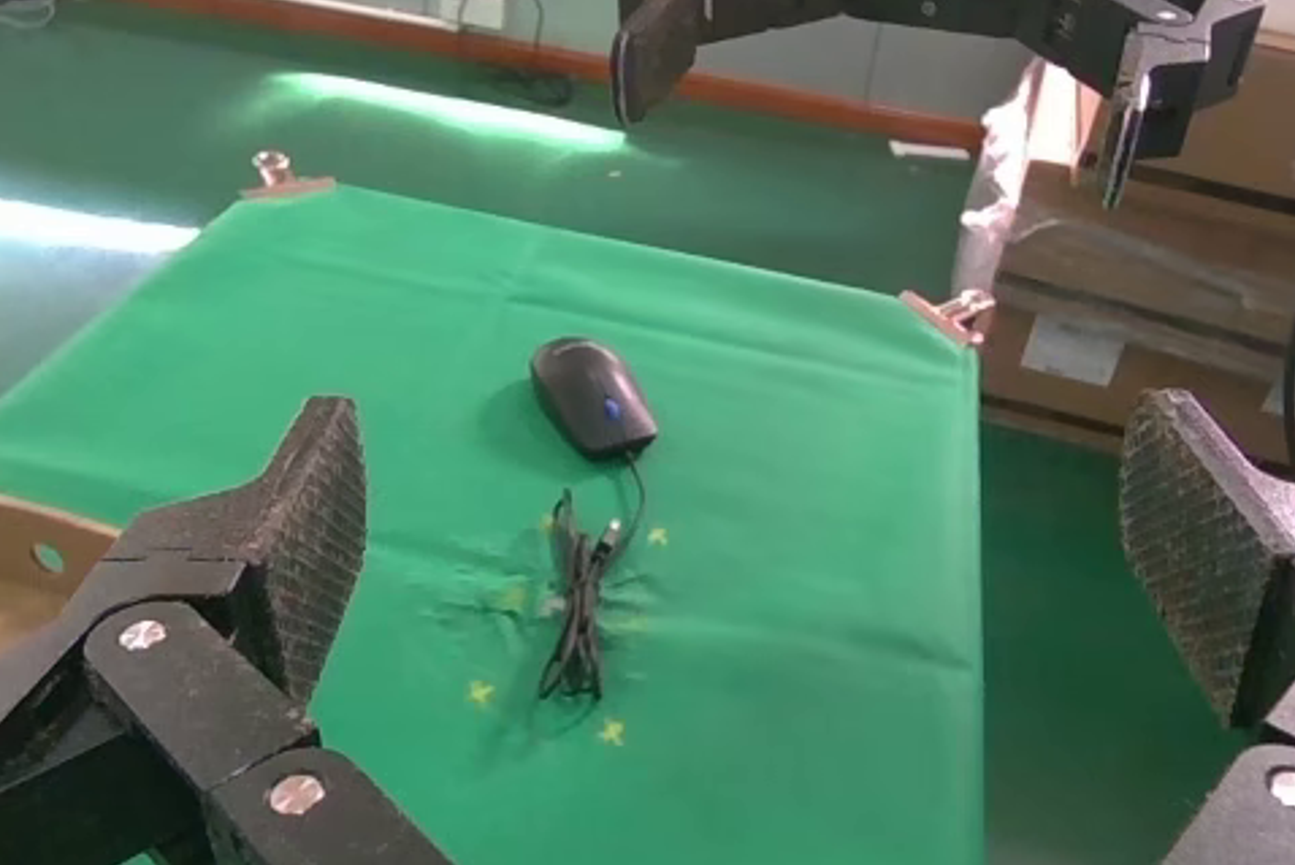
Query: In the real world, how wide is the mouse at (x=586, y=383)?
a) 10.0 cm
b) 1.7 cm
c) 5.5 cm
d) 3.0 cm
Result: c
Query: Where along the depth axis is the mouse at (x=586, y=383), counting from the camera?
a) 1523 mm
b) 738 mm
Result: b
